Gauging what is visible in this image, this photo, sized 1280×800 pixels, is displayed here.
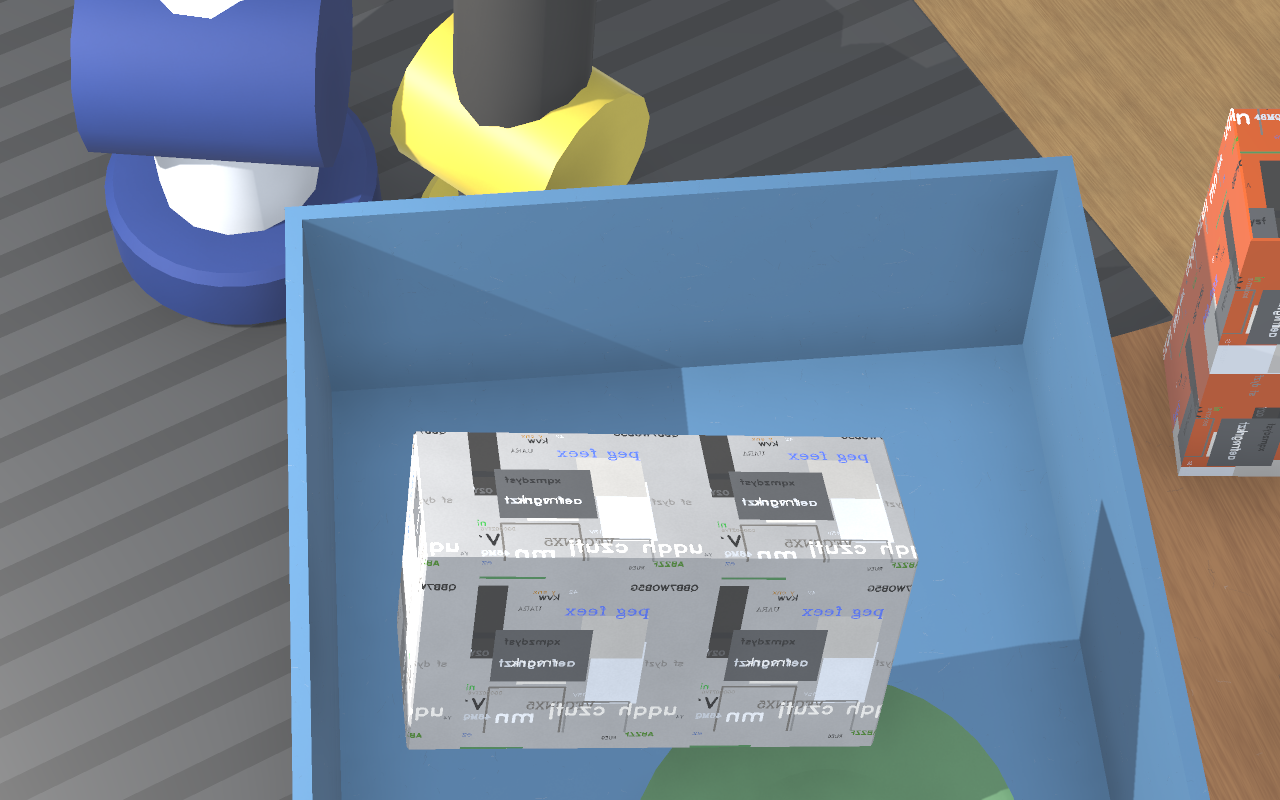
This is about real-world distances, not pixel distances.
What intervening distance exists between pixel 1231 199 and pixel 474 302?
11.62 inches

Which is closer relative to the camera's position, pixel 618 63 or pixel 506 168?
pixel 506 168

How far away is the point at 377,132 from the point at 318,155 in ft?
0.459

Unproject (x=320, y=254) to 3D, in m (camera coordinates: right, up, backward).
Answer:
(-0.122, 0.056, -1.051)

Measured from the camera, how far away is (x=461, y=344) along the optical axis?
1109 millimetres

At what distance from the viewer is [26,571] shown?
1086 millimetres

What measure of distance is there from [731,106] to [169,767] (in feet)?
1.278

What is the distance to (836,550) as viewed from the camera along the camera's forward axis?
3.019ft

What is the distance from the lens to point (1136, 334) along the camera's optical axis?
114.8 cm

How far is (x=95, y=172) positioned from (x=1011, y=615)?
1.450 ft

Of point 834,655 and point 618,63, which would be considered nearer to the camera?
point 834,655

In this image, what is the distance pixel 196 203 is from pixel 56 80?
0.144 metres

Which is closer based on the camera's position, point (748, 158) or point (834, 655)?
point (834, 655)

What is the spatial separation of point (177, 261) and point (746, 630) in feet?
1.072

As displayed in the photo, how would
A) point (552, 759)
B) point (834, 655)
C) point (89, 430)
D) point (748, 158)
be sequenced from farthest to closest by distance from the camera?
1. point (748, 158)
2. point (89, 430)
3. point (552, 759)
4. point (834, 655)

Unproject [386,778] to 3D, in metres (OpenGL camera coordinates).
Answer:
(-0.095, -0.142, -1.033)

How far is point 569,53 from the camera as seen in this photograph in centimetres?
103.0

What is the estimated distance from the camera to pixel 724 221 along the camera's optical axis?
1.054 meters

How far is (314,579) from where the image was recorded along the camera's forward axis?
973mm

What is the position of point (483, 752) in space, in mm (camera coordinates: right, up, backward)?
(-59, -133, -1039)

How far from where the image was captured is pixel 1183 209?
2257mm

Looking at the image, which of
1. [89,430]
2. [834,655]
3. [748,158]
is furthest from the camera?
[748,158]

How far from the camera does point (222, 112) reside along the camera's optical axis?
1055mm
